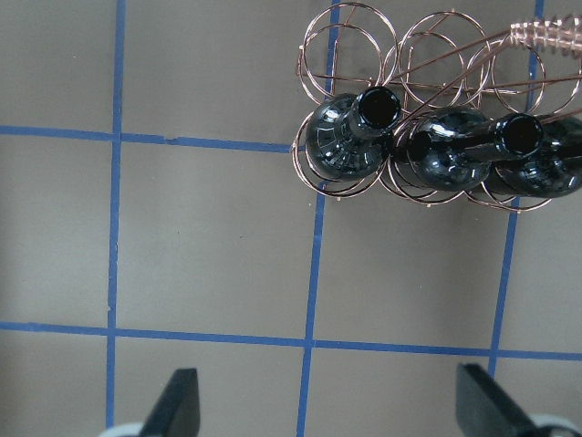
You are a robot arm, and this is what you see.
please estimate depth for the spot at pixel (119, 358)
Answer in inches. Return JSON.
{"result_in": 21.0}
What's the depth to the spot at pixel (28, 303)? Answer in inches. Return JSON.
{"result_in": 20.5}
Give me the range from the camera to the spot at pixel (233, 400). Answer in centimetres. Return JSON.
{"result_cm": 54.3}
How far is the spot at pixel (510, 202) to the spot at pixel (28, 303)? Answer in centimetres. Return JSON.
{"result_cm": 60.3}
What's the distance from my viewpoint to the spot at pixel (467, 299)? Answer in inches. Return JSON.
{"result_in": 20.9}
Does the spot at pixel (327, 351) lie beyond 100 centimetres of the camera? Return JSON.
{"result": false}
